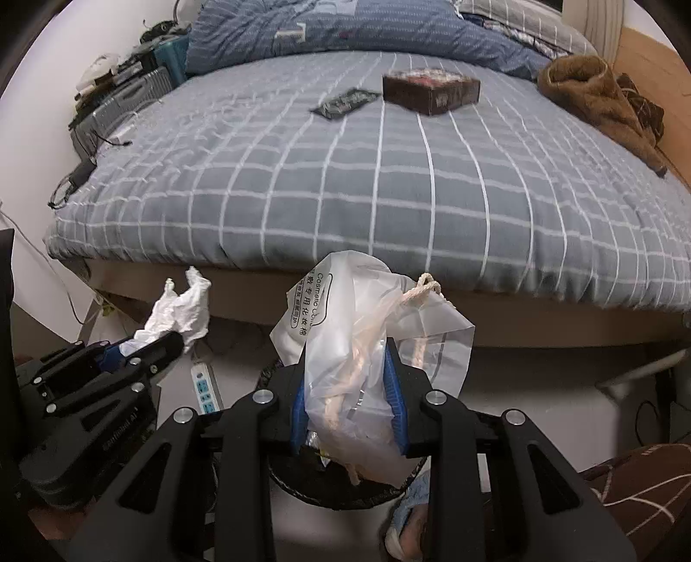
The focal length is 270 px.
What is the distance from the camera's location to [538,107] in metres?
0.402

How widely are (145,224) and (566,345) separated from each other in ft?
2.286

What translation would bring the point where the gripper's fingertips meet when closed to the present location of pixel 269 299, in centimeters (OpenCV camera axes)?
(-11.4, -1.2, 22.5)

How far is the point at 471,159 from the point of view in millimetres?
230

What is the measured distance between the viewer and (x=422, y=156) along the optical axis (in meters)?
0.231

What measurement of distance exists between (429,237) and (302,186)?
0.121 metres

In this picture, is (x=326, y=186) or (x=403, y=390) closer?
(x=403, y=390)

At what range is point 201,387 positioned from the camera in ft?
1.948

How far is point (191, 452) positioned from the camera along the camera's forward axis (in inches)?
2.01

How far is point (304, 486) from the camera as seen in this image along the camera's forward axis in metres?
0.314

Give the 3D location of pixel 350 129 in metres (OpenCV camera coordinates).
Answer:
(-0.002, -0.184, 0.284)

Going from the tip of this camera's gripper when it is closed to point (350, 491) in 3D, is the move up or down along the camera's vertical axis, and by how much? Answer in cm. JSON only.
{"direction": "down", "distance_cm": 28.3}

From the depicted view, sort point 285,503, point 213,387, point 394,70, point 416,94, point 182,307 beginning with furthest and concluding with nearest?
point 213,387 → point 394,70 → point 285,503 → point 416,94 → point 182,307

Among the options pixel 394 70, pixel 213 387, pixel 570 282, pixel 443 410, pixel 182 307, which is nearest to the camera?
pixel 443 410

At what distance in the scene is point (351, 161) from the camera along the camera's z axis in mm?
235

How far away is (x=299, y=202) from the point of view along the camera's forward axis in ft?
0.741

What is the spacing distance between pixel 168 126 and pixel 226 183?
0.352 m

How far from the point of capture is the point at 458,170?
0.722ft

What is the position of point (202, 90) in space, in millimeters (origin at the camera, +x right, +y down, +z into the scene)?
(-456, -587, 560)

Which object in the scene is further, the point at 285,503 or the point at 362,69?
the point at 362,69

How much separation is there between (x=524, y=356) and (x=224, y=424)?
0.779 metres

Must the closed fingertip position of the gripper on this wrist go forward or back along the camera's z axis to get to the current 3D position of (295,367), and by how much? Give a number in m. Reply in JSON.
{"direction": "back", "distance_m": 0.033}

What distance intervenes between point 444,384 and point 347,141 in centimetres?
25.1

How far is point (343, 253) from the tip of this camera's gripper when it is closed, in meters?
0.051

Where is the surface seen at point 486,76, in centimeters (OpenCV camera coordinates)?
(41.3, -63.2, 55.6)

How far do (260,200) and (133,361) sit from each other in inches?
6.94

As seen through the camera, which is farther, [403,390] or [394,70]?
[394,70]
